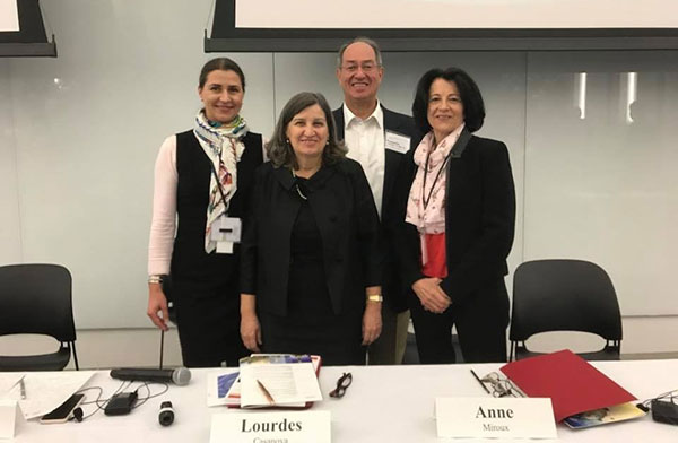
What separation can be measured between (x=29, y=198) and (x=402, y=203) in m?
2.38

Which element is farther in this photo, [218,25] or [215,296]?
[218,25]

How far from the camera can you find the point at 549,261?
243cm

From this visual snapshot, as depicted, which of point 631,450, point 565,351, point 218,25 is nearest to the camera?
point 631,450

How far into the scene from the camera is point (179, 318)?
206 cm

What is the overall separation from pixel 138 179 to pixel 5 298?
1089mm

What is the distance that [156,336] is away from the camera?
11.3 feet

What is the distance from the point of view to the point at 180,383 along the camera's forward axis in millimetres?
1466

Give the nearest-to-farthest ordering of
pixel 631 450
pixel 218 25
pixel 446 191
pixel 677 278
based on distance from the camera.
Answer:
pixel 631 450 → pixel 446 191 → pixel 218 25 → pixel 677 278

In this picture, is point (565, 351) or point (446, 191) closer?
point (565, 351)

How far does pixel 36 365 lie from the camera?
238 centimetres

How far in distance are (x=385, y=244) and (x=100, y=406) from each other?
1.12 m

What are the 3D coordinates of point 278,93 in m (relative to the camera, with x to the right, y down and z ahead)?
(-0.35, -0.76, 3.26)

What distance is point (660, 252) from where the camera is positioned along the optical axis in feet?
11.5

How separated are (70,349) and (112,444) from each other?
1501mm

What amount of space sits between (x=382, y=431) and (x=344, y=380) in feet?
0.83

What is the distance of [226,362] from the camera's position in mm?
2113

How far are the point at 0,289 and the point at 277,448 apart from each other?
1.87 metres

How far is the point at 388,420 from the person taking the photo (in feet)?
4.22

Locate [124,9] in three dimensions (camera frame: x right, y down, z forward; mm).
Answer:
(-1183, -1196, 3133)

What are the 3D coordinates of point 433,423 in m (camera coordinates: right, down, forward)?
(0.21, 0.44, 1.26)

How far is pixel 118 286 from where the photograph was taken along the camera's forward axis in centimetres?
338
